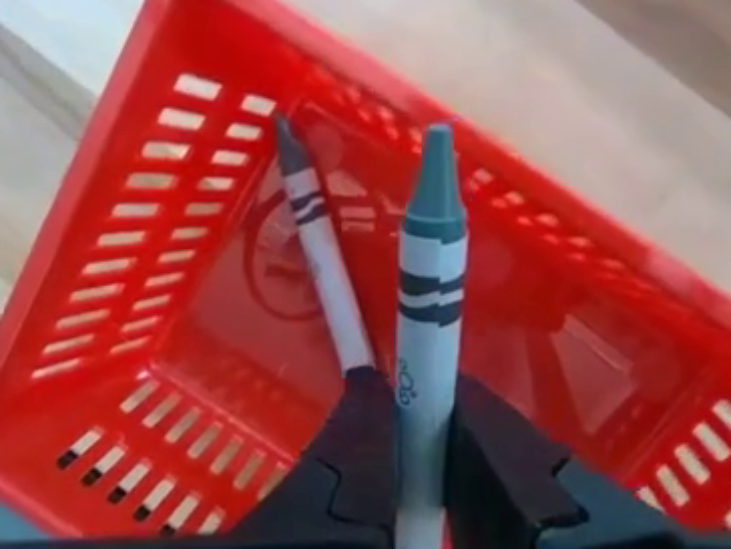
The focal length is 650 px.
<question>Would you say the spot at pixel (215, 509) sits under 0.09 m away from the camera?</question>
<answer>Nope.</answer>
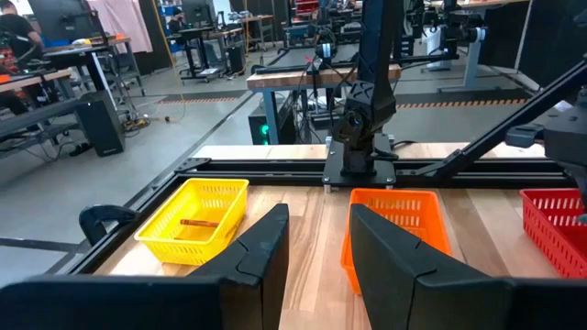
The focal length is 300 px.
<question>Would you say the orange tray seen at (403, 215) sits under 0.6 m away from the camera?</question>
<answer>Yep.</answer>
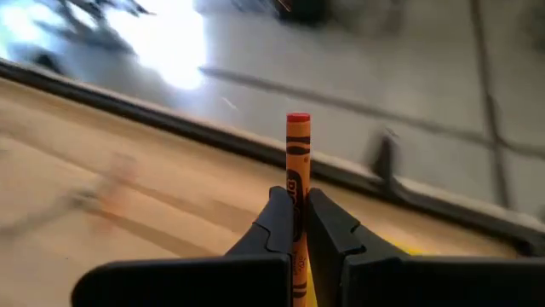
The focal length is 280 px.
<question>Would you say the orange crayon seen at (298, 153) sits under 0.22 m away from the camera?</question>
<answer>Yep.</answer>
